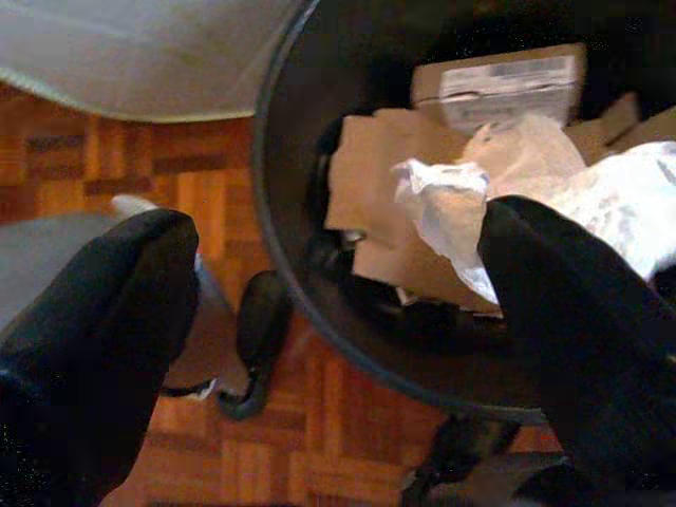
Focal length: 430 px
The camera sees the surface at (129,63) at a depth of 38.9 cm.
The estimated depth of the small labelled box at (507,78) from the camera is 32.7 cm.
The estimated distance from the small labelled box at (507,78) to the surface at (385,410) is 41.8 cm.
From where the picture was taken, the surface at (262,485) is about 60.4 cm away.
Between the surface at (111,83) and the surface at (385,410), the one lying at greater depth is the surface at (385,410).
Relative to the camera, the surface at (92,163) sits at a depth of 66.5 cm.
